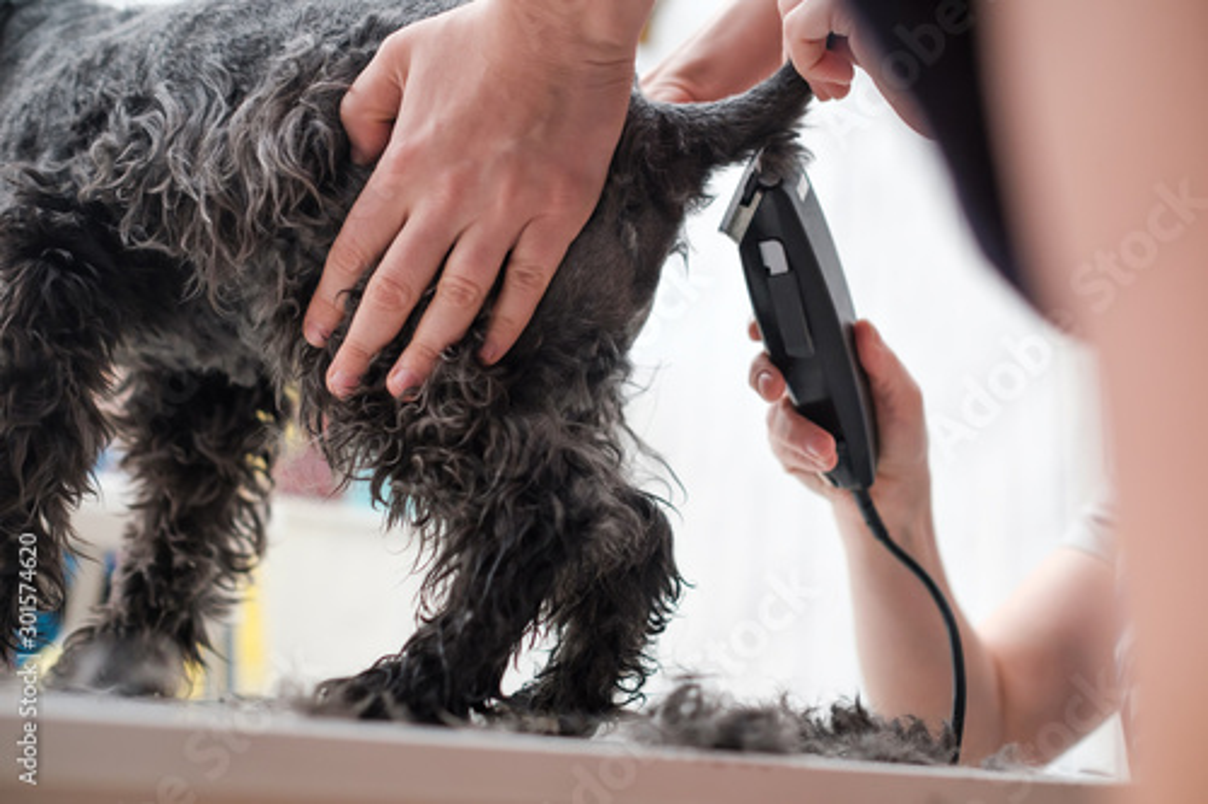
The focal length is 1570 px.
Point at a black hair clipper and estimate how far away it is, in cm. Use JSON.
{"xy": [805, 310], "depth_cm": 79.6}
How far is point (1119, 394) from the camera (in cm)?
54.6
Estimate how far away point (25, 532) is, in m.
0.71
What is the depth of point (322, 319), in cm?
71.9
